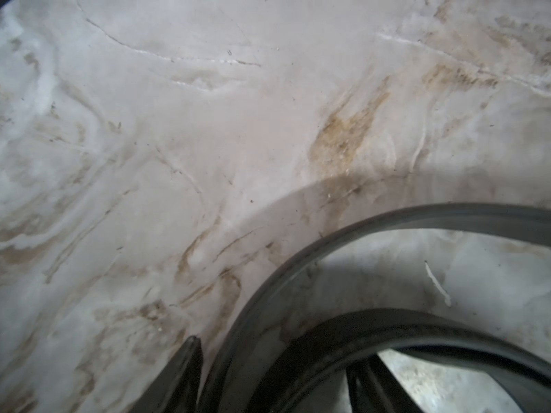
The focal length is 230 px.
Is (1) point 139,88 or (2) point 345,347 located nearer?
(2) point 345,347

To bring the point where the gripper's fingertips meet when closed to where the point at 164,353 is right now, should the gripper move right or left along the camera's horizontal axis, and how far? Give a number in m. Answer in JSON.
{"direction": "left", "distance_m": 0.042}

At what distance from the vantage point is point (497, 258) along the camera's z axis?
10.2 centimetres

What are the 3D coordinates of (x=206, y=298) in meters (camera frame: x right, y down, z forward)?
(-0.030, 0.037, 0.097)

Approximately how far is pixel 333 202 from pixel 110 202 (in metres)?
0.102

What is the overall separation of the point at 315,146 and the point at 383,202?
0.038 meters

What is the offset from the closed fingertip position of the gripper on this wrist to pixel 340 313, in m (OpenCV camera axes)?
(0.031, -0.012, 0.003)

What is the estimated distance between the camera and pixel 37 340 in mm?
94

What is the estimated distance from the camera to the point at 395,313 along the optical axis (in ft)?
0.306

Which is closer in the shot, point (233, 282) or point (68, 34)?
point (233, 282)

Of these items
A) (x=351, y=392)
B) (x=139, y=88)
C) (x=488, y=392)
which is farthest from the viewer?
(x=139, y=88)

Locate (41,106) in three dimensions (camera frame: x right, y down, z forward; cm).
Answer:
(-11.7, -4.7, 11.2)

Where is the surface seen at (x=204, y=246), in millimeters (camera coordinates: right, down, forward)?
(-32, 17, 101)

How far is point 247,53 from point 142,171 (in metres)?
0.075

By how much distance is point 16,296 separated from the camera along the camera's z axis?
97 millimetres

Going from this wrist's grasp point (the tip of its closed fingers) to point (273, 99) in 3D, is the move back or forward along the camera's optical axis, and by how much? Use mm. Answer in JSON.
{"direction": "forward", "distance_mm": 20}

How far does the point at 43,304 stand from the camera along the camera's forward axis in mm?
96

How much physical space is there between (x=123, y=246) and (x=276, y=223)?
0.069m

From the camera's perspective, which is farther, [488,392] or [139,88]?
[139,88]

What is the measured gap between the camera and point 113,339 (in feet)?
0.307

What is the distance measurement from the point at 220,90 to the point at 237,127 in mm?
20

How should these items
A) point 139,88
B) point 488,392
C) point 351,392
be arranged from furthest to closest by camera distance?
point 139,88 → point 488,392 → point 351,392

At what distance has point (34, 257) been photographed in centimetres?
10.0

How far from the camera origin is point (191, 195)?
105mm

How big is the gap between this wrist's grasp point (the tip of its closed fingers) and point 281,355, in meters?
0.007

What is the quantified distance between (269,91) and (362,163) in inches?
2.17

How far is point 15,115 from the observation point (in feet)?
0.366
